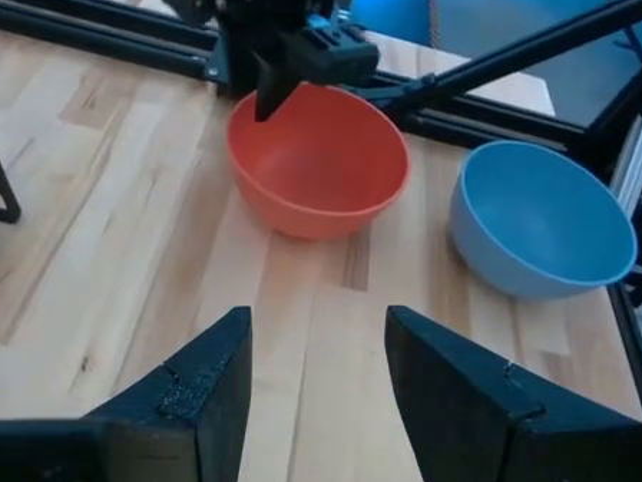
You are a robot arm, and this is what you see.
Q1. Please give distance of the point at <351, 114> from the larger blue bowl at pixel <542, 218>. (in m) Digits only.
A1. 0.205

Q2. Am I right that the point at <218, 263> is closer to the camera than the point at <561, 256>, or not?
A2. yes

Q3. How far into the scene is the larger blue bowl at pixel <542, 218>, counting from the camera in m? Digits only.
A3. 0.454

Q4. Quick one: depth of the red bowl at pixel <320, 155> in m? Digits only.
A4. 0.438

